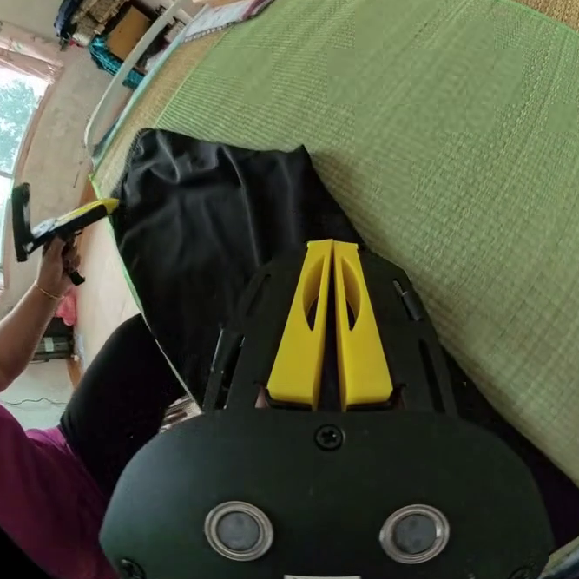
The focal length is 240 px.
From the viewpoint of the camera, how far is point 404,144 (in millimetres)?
222

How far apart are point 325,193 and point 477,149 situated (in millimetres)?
185

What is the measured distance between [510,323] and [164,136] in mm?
658

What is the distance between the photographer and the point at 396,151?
229mm

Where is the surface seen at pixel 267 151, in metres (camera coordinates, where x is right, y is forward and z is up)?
(-0.037, 0.312, 0.193)

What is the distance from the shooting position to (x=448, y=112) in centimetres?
19.0

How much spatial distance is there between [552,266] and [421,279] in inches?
5.72

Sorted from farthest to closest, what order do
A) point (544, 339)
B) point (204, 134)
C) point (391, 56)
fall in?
point (204, 134) → point (391, 56) → point (544, 339)

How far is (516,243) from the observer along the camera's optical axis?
168 mm

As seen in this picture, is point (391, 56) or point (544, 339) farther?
point (391, 56)

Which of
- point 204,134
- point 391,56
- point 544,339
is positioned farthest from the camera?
point 204,134

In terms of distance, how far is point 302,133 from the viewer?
29.4 cm

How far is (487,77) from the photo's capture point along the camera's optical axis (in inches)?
6.02

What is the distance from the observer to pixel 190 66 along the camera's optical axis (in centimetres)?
48.7

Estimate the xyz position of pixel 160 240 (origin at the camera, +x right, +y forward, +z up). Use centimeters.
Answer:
(-23.1, 39.9, 7.8)

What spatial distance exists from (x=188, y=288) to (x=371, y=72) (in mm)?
417

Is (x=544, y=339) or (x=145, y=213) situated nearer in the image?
(x=544, y=339)

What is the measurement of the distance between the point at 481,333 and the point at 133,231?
22.84 inches

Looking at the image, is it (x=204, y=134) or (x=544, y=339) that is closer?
(x=544, y=339)

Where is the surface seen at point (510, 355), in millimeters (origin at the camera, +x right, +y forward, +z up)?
(214, 175, -78)

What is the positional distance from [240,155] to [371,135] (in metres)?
0.190

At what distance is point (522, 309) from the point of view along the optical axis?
168 millimetres

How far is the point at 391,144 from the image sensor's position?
0.756ft
